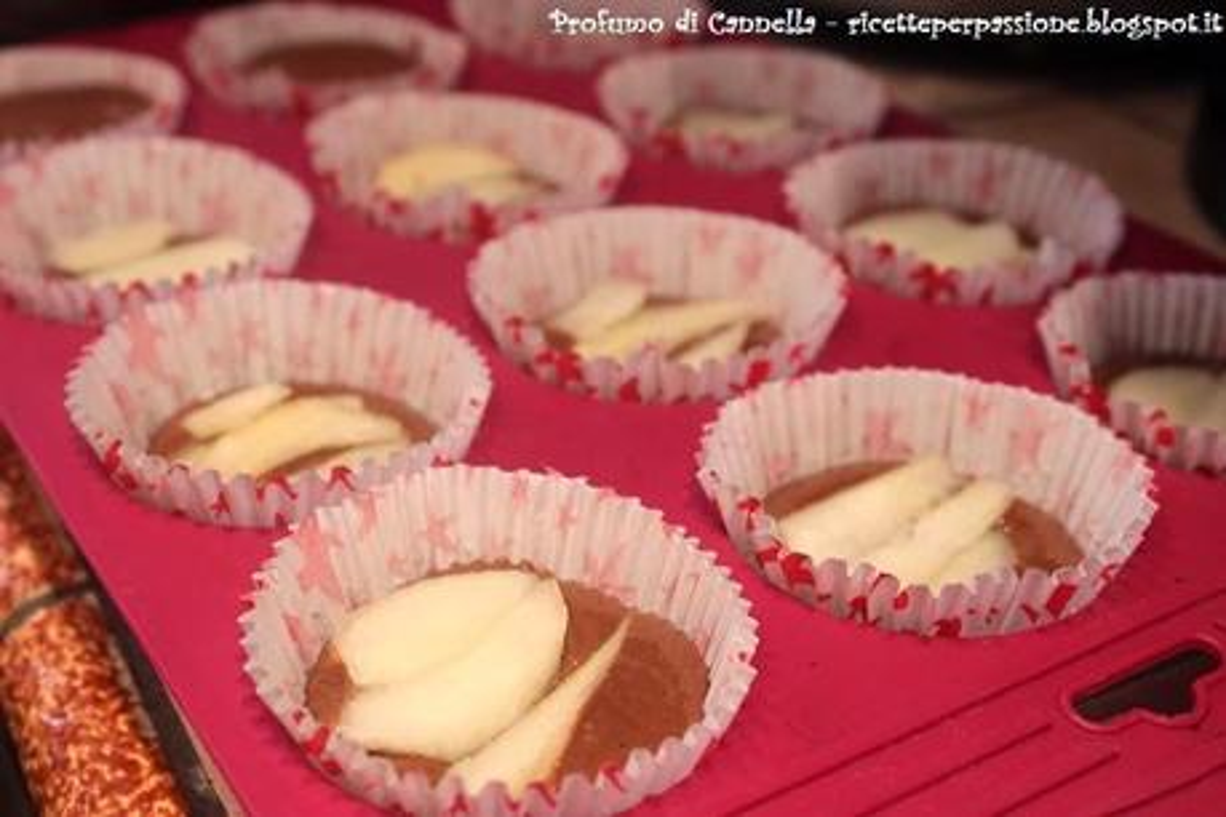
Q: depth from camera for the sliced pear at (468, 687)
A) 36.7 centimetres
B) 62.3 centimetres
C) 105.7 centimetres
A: A) 36.7 centimetres
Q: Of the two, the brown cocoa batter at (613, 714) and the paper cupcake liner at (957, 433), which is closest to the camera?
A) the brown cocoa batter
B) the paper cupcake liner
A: A) the brown cocoa batter
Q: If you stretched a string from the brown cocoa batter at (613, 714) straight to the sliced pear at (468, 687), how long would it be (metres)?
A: 0.020 metres
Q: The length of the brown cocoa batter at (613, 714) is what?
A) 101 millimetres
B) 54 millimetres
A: B) 54 millimetres
